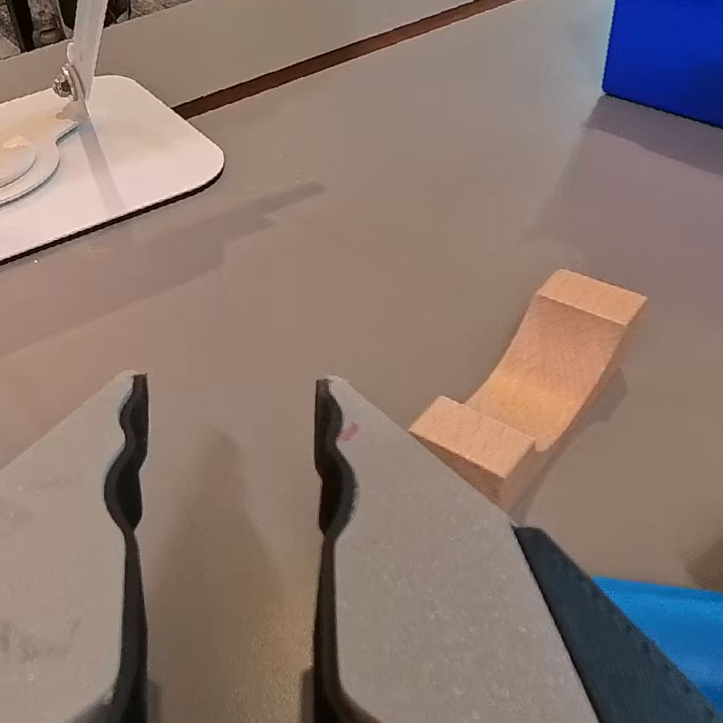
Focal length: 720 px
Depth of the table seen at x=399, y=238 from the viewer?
0.327 meters
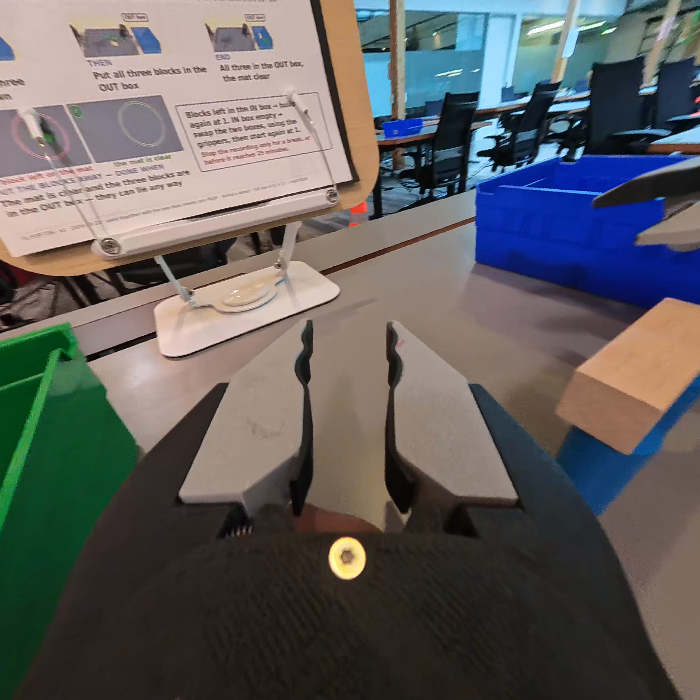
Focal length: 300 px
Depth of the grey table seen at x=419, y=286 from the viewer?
0.392 meters
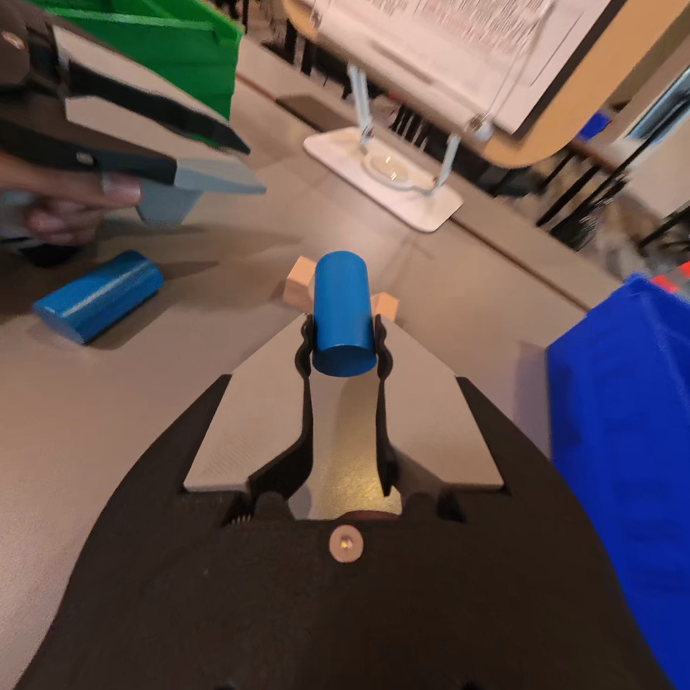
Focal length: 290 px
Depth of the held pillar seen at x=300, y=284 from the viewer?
0.223 meters
